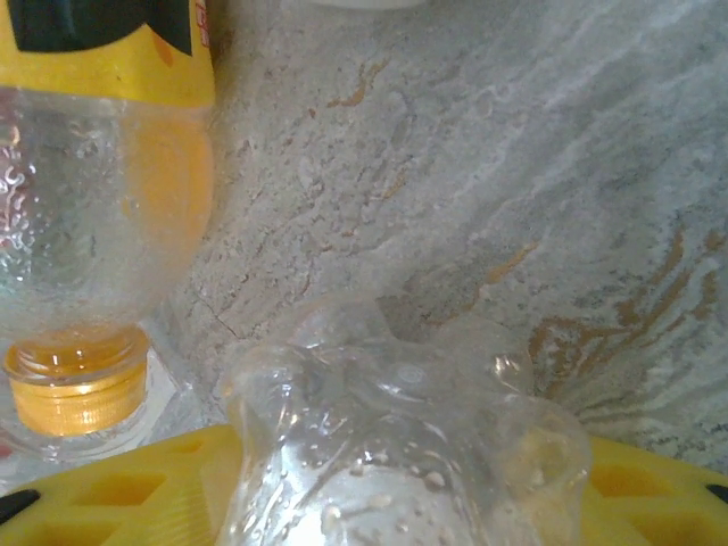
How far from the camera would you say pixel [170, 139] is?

about 86 millimetres

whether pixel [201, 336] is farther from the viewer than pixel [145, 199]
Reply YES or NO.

YES

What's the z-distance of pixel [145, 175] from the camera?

about 84 millimetres

